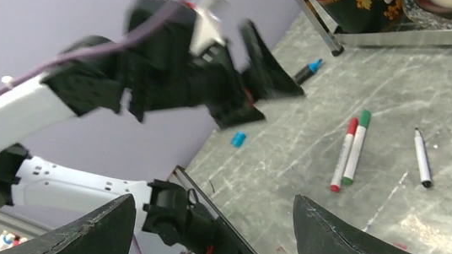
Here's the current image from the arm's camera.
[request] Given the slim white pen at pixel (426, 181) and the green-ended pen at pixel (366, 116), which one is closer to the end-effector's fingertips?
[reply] slim white pen
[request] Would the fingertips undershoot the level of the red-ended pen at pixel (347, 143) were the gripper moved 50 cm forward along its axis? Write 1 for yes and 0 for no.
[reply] 0
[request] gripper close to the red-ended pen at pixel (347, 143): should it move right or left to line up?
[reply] right
